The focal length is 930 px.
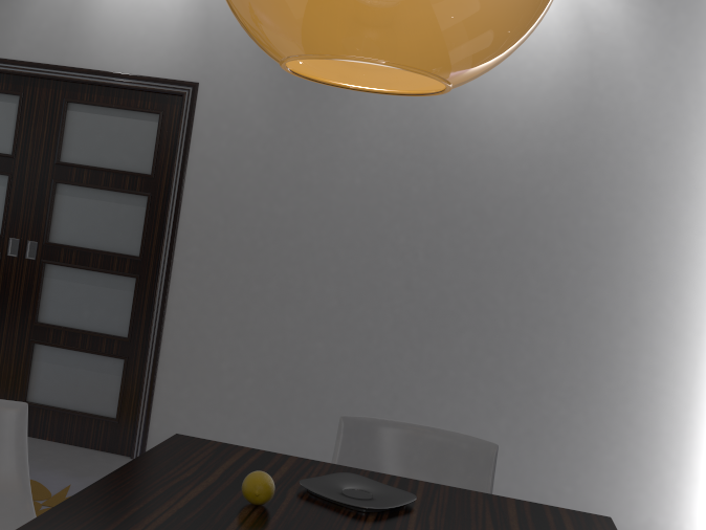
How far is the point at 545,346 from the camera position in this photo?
4.71 m

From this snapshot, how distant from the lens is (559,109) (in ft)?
15.4

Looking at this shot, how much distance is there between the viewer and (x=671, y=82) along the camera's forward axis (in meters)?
4.62

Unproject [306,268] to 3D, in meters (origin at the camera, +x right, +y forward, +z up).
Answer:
(-0.25, 4.86, -0.02)

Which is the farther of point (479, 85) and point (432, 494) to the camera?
point (479, 85)

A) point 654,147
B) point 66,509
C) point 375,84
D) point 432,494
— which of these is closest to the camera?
point 375,84

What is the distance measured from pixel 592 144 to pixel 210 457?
3.05 metres

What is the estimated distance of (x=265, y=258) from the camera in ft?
16.0

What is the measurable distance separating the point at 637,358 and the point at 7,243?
3.41 metres

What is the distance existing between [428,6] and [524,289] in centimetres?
402

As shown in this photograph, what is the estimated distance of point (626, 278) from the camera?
466cm

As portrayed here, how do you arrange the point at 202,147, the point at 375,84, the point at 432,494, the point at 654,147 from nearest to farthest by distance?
1. the point at 375,84
2. the point at 432,494
3. the point at 654,147
4. the point at 202,147

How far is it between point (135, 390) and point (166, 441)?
277 cm

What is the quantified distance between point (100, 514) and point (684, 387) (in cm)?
358

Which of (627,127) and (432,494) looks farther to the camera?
(627,127)

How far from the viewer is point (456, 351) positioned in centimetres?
477

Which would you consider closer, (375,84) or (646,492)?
(375,84)

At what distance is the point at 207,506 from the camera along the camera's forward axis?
1.88 metres

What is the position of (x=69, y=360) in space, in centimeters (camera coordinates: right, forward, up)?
(-157, 508, -53)

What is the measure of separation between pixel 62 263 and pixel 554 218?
264cm

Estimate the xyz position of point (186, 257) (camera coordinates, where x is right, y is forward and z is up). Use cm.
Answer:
(-89, 495, 4)

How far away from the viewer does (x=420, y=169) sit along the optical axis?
15.7ft

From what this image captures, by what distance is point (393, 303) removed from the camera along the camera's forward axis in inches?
189
